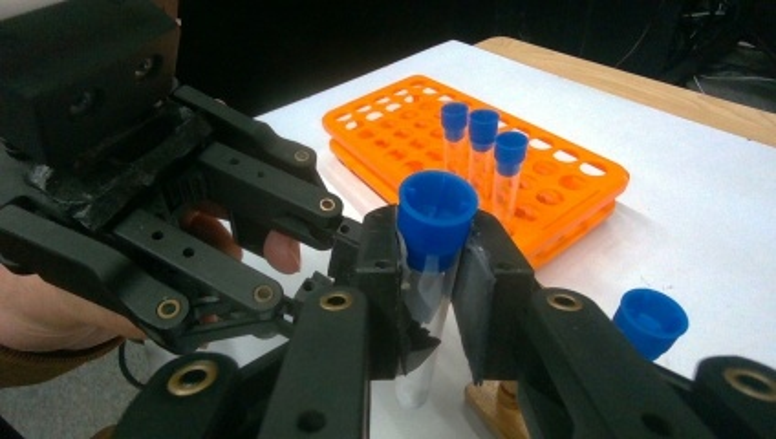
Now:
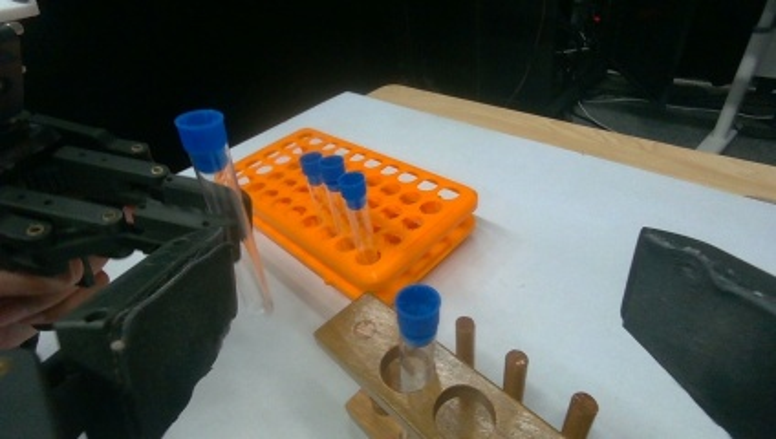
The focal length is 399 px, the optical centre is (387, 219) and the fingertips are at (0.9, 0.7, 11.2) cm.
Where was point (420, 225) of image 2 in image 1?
[558, 202]
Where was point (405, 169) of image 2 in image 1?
[538, 134]
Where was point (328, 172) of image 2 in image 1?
[480, 129]
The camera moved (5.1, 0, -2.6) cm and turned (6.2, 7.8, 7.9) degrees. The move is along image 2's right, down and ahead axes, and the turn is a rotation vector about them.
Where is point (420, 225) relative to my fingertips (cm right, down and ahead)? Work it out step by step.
Same point in image 1: (558, 202)
Lens distortion: small
With the camera's turn undone = (558, 202) rotated by (-6.2, -7.8, -7.9) degrees = (496, 226)
Parallax in x = 496 - 420 = 76 px
Pixels from centre = 496 - 387 = 109 px
Depth = (focal length * move right - pixels from centre * move ahead) / parallax = (399 * 5.1 - 109 * (-2.6)) / 76 = (2034.9 - (-283.4)) / 76 = 2318.3 / 76 = 30.5 cm
Right of the camera = (x - centre x) * depth / focal length = (420 - 387) * 30.5 / 399 = 2.5 cm
Down from the camera = (y - centre y) * depth / focal length = (225 - 219) * 30.5 / 399 = 0.5 cm
Offset = (right, down, depth) - fingertips = (2.5, 0.5, 30.5) - (0.9, 0.7, 11.2) = (1.6, -0.2, 19.3) cm
Between the fingers? no
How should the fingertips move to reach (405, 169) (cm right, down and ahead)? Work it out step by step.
Same point in image 1: (538, 134)
Lens distortion: small
With the camera's turn undone = (538, 134) rotated by (-6.2, -7.8, -7.9) degrees = (467, 166)
Parallax in x = 467 - 405 = 62 px
Pixels from centre = 467 - 387 = 80 px
Depth = (focal length * move right - pixels from centre * move ahead) / parallax = (399 * 5.1 - 80 * (-2.6)) / 62 = (2034.9 - (-208)) / 62 = 2242.9 / 62 = 36.2 cm
Right of the camera = (x - centre x) * depth / focal length = (405 - 387) * 36.2 / 399 = 1.6 cm
Down from the camera = (y - centre y) * depth / focal length = (169 - 219) * 36.2 / 399 = -4.5 cm
Offset = (right, down, depth) - fingertips = (1.6, -4.5, 36.2) - (0.9, 0.7, 11.2) = (0.7, -5.2, 25.0) cm
Between the fingers? no
